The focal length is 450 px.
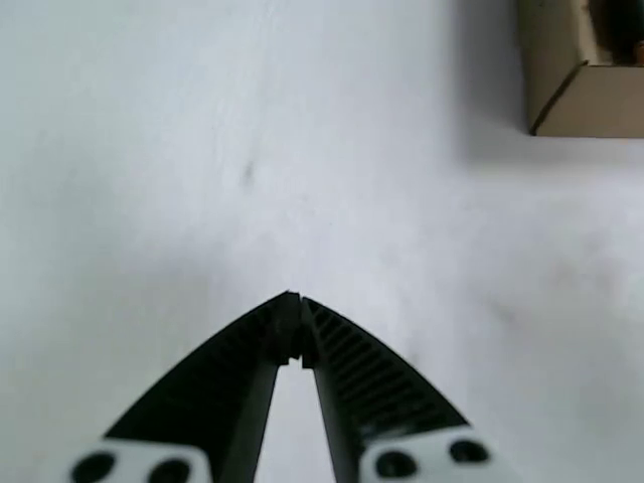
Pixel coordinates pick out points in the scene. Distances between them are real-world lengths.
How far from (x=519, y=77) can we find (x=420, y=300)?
0.413ft

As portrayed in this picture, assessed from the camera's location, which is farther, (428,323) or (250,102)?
(250,102)

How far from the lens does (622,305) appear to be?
19.1 centimetres

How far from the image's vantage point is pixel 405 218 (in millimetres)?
209

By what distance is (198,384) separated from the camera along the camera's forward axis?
0.094 m

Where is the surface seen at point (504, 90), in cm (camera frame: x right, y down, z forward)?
(9.1, -7.5, 22.7)

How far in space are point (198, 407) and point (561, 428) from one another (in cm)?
15.4

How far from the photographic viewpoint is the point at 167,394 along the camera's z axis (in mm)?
90

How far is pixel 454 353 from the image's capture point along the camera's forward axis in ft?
0.622

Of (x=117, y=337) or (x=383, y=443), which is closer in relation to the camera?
(x=383, y=443)

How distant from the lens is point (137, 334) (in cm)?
20.1

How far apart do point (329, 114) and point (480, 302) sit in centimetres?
11.6

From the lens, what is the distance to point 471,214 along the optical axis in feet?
0.682

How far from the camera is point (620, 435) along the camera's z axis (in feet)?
0.578

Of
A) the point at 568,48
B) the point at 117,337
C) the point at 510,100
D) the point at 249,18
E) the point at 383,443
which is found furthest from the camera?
the point at 249,18

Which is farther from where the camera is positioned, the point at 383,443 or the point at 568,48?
the point at 568,48

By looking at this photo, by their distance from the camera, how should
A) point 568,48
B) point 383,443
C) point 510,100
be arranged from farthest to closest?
point 510,100
point 568,48
point 383,443

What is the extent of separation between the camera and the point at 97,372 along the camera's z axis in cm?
19.7

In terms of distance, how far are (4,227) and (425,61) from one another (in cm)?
22.6

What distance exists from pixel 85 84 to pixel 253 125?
0.098 m

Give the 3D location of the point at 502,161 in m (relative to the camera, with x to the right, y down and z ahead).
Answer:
(0.085, -0.038, 0.215)

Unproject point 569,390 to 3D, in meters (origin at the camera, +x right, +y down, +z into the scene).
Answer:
(0.099, 0.060, 0.182)

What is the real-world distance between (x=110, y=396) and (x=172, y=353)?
0.031m
